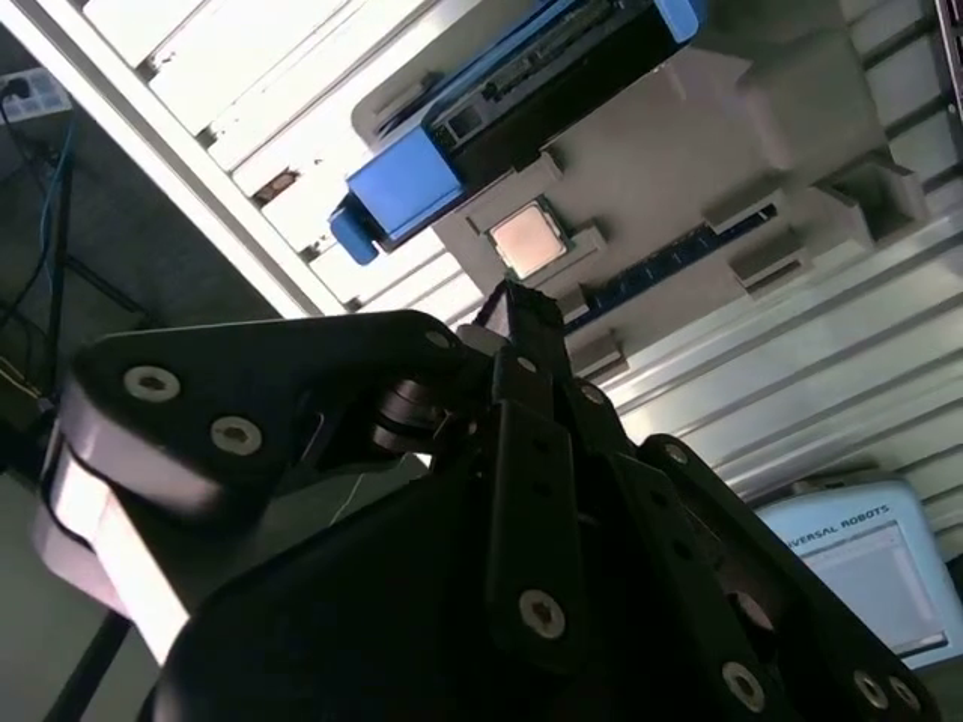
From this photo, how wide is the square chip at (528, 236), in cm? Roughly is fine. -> roughly 3cm
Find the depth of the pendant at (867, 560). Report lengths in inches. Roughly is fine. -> I'd estimate 17in.
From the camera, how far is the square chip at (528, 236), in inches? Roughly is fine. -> Its depth is about 13in.
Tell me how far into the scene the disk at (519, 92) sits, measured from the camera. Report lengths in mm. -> Roughly 157mm from the viewpoint.
